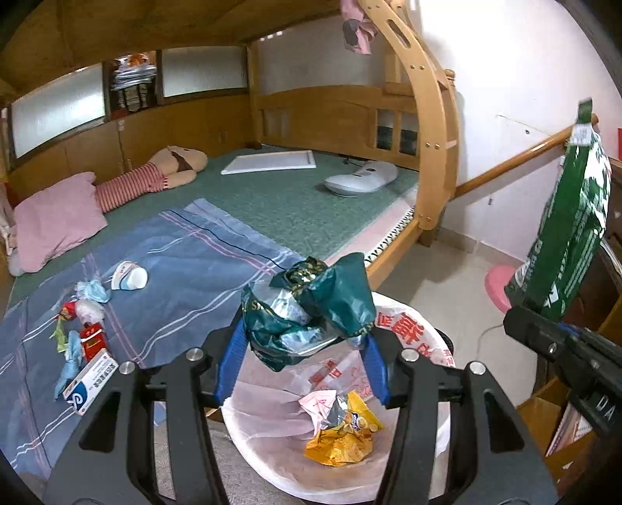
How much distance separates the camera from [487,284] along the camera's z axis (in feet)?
2.888

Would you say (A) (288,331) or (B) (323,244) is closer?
(A) (288,331)

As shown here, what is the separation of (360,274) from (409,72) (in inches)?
29.54

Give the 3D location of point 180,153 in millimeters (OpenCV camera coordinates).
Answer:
(-662, -528, 1112)

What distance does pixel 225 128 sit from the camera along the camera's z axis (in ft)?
5.135

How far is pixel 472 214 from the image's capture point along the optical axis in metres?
1.030

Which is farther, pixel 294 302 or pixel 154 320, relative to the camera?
pixel 154 320

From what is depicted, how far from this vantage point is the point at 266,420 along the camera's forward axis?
0.236 meters

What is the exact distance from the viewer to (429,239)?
1170 millimetres

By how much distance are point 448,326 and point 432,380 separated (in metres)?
0.892

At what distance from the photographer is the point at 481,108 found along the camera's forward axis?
0.747 metres

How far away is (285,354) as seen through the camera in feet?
0.321

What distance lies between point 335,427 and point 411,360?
29.7cm

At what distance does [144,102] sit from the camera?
114.1 cm

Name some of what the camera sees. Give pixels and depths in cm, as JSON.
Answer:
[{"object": "blue striped blanket", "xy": [186, 272], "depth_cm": 49.4}, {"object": "white-lined trash bin", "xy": [424, 342], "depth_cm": 28.2}, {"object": "crumpled dark-teal foil wrapper", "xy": [309, 309], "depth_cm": 9.8}]

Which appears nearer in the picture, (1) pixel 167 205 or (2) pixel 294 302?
(2) pixel 294 302

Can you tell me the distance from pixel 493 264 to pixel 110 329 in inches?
62.81

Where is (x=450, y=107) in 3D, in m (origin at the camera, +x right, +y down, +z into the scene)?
(0.641, -0.612, 0.746)
